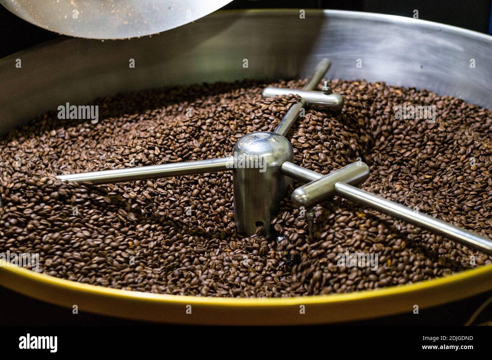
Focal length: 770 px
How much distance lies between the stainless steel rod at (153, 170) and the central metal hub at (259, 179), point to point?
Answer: 12.4cm
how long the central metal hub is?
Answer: 12.1cm
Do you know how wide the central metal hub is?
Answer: 6.8cm
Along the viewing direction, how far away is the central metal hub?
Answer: 89.4cm
